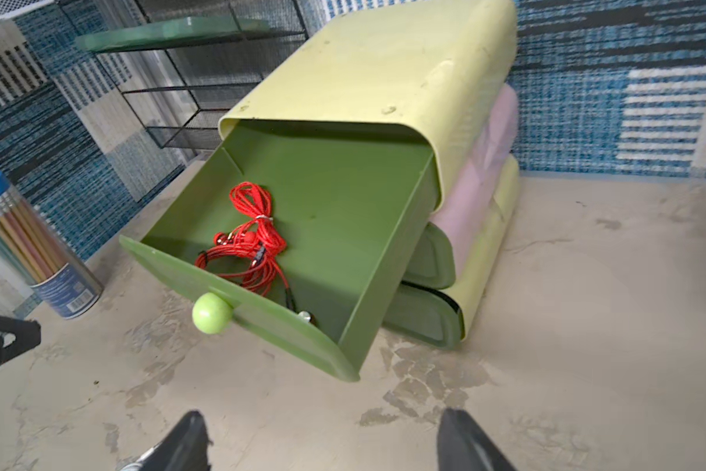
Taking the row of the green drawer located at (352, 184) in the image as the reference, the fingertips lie below it.
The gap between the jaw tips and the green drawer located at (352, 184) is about 247 mm.
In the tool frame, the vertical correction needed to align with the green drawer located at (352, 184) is 40 mm down.
